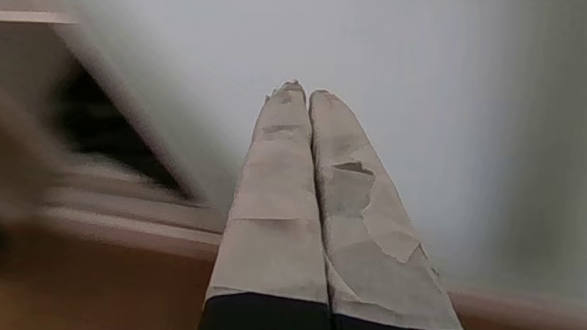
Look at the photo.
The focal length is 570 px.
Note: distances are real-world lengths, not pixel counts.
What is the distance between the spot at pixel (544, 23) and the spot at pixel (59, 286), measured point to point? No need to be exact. 987mm
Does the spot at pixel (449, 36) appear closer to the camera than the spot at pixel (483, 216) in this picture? Yes
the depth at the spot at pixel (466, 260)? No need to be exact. 791mm
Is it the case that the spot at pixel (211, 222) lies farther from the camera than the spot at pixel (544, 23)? Yes
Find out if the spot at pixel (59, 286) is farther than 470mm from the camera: Yes
